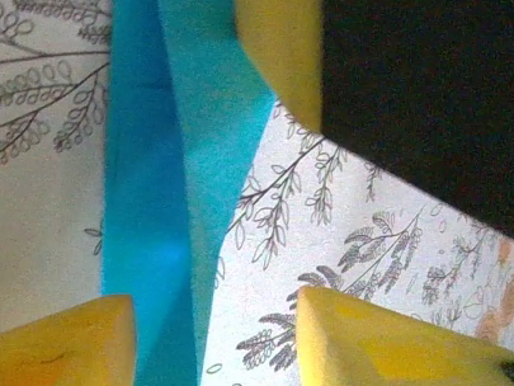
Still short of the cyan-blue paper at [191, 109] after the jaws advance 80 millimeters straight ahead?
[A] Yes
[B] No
[B]

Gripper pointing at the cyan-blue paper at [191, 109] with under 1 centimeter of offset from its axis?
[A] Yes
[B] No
[B]

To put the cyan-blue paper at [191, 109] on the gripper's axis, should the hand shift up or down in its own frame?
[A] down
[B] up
[B]

